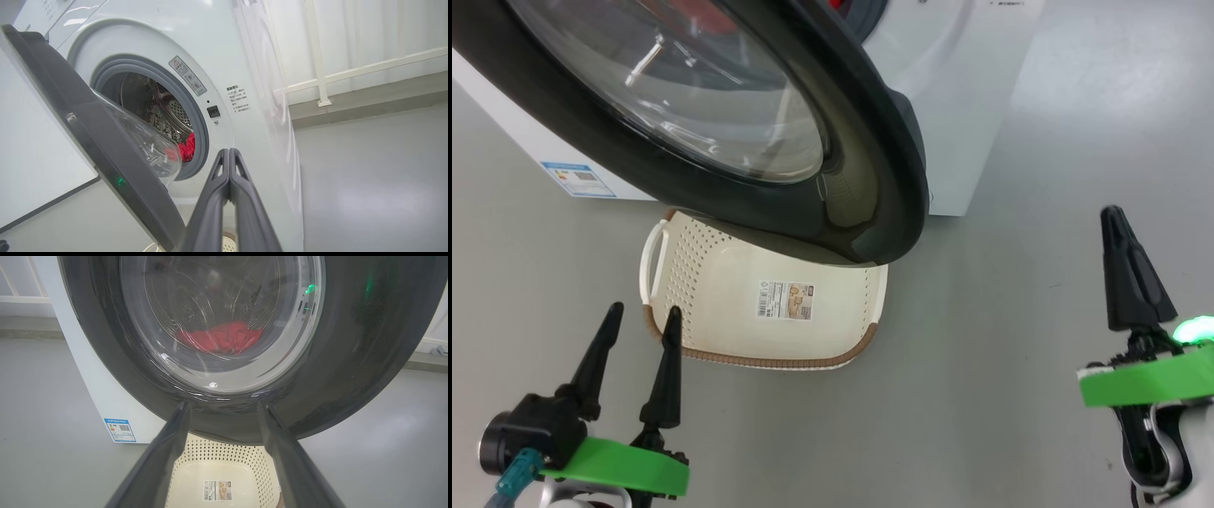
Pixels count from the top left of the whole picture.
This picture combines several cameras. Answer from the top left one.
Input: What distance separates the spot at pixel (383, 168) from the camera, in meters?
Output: 0.654m
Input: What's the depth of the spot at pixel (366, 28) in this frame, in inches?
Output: 37.1in
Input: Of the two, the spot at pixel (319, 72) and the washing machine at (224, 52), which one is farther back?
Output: the spot at pixel (319, 72)
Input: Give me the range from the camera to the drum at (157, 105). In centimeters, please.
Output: 83.3cm
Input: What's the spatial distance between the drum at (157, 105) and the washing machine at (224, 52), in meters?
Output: 0.650m
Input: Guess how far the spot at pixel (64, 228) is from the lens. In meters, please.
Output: 1.172m
